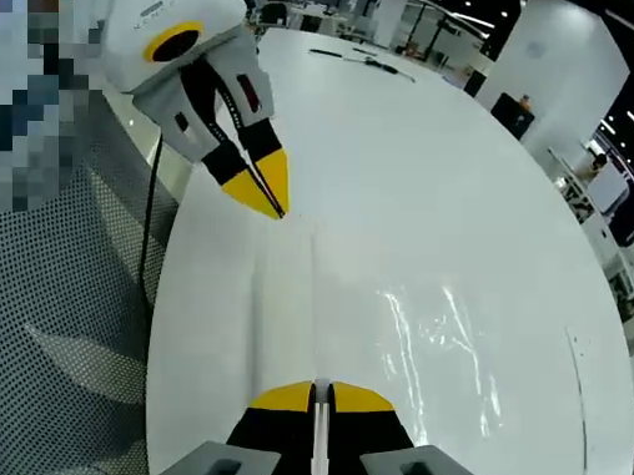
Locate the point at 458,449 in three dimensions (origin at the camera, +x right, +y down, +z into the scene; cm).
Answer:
(13.1, 19.3, 15.5)

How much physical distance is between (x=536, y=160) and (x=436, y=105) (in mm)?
1933

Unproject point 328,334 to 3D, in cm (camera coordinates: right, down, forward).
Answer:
(1.0, 8.0, 20.5)

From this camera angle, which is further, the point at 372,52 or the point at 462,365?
the point at 372,52

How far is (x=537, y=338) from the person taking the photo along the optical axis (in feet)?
0.836

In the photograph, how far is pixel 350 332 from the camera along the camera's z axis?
210 mm

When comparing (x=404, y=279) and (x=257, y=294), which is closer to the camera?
(x=257, y=294)

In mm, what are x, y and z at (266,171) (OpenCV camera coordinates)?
(-36, -47, 181)

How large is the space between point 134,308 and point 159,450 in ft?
0.405

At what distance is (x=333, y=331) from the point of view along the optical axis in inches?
8.17

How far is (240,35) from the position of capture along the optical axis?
118 mm

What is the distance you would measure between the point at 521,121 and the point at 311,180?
237.7 centimetres

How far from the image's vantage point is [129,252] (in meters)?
0.191

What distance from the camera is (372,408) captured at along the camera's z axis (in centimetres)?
7.9

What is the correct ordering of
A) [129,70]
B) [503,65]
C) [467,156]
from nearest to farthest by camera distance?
[129,70] < [467,156] < [503,65]

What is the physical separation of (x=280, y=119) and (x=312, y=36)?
105.9 cm

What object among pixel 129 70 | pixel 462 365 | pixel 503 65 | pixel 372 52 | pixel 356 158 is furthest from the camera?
pixel 503 65

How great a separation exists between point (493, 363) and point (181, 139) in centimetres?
35.7

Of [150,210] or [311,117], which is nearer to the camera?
[150,210]

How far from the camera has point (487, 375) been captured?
0.208m

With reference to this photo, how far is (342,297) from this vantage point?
229 millimetres

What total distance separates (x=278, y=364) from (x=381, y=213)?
0.687ft

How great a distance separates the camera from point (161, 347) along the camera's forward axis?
0.162 m
